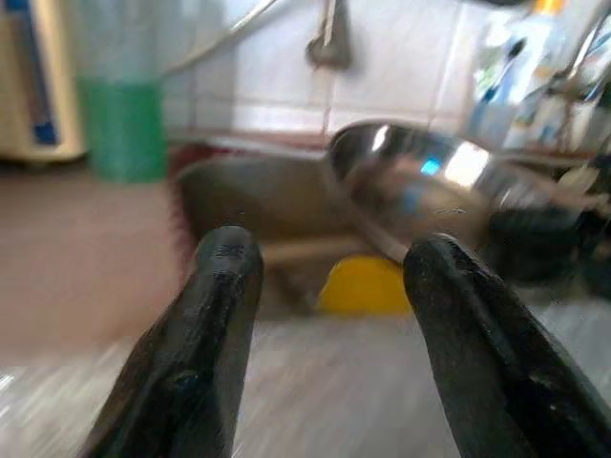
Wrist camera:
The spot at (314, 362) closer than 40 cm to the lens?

yes

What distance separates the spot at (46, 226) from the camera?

25.0 cm

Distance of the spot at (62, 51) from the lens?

27.1 cm

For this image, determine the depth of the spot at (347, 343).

16.5 cm

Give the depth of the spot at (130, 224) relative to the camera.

26.8 cm

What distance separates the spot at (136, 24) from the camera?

27.5 cm

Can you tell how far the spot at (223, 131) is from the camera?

51.2 cm

